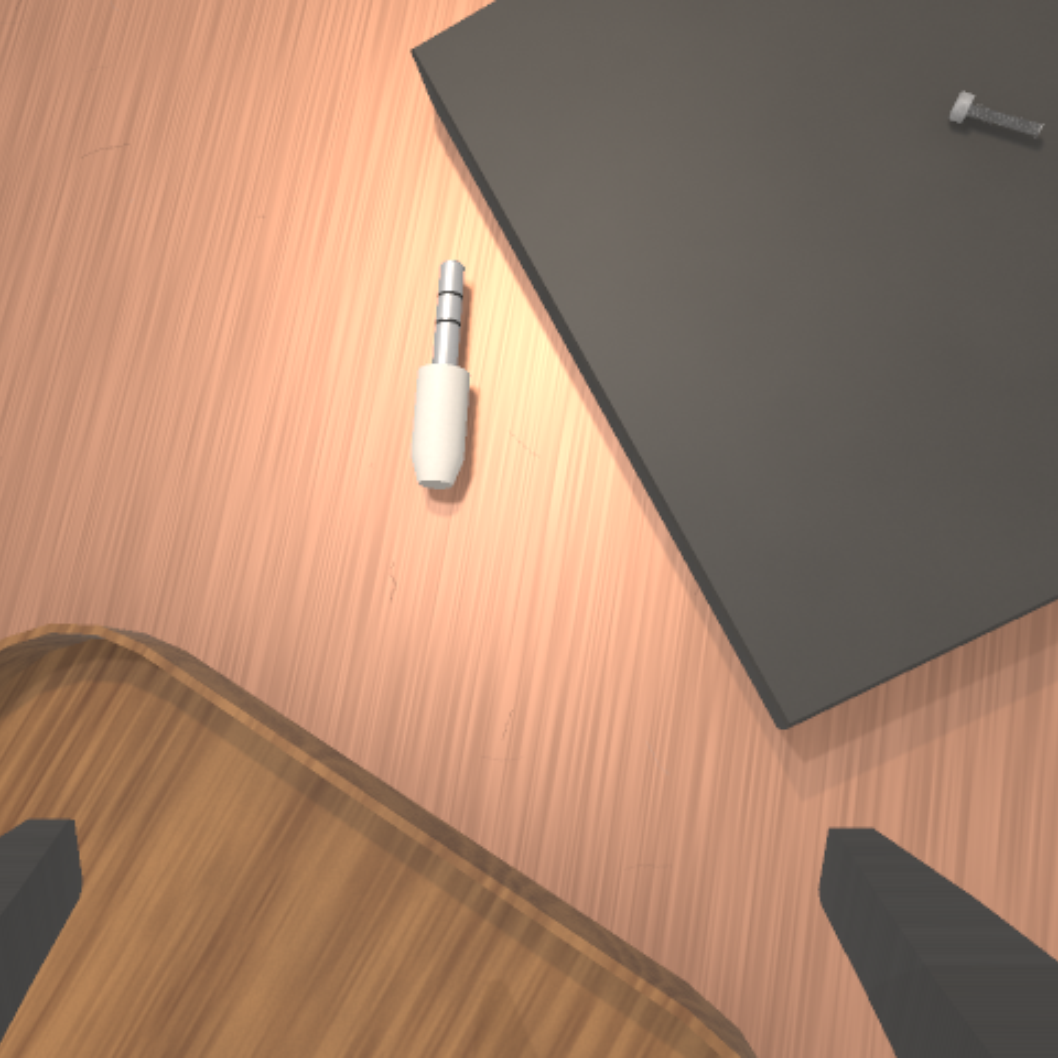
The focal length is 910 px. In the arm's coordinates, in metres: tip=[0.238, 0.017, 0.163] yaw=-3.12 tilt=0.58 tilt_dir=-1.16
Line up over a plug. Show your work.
Plug: at (441, 391)
Spot straight below the gripper: (572, 789)
Offset right in the image ≈ -0.029 m
Offset up in the image ≈ 0.094 m
Image right, in the arm's axes = (cos(yaw), sin(yaw)) = (cos(-3.12), sin(-3.12)) = (-1.000, -0.022)
Image up, in the arm's axes = (-sin(yaw), cos(yaw)) = (0.022, -1.000)
Move = offset right × image right + offset up × image up = -0.029 × (-1.000, -0.022) + 0.094 × (0.022, -1.000) = (0.031, -0.093) m
Goal = tip + move = (0.238, 0.017) + (0.031, -0.093) = (0.269, -0.076) m
Distance to move = √(0.031² + (-0.093)²) = 0.098 m
Lined up before the move (within 0.02 m)? 0.098 ≥ 0.02, so no
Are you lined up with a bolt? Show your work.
Bolt: at (990, 115)
Spot straight below the gripper: (572, 789)
Offset right in the image ≈ 0.094 m
Offset up in the image ≈ 0.141 m
Image right, in the arm's axes = (cos(yaw), sin(yaw)) = (cos(-3.12), sin(-3.12)) = (-1.000, -0.022)
Image up, in the arm's axes = (-sin(yaw), cos(yaw)) = (0.022, -1.000)
Move = offset right × image right + offset up × image up = 0.094 × (-1.000, -0.022) + 0.141 × (0.022, -1.000) = (-0.091, -0.143) m
Goal = tip + move = (0.238, 0.017) + (-0.091, -0.143) = (0.147, -0.126) m
Distance to move = √((-0.091)² + (-0.143)²) = 0.169 m
Lined up (within 0.02 m)? 0.169 ≥ 0.02, so no
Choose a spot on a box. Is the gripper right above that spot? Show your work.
Box: at (946, 287)
Spot straight below the gripper: (572, 789)
Offset right in the image ≈ 0.082 m
Offset up in the image ≈ 0.105 m
Image right, in the arm's axes = (cos(yaw), sin(yaw)) = (cos(-3.12), sin(-3.12)) = (-1.000, -0.022)
Image up, in the arm's axes = (-sin(yaw), cos(yaw)) = (0.022, -1.000)
Move = offset right × image right + offset up × image up = 0.082 × (-1.000, -0.022) + 0.105 × (0.022, -1.000) = (-0.080, -0.107) m
Goal = tip + move = (0.238, 0.017) + (-0.080, -0.107) = (0.158, -0.090) m
Distance to move = √((-0.080)² + (-0.107)²) = 0.134 m
Lined up (within 0.02 m)? 0.134 ≥ 0.02, so no
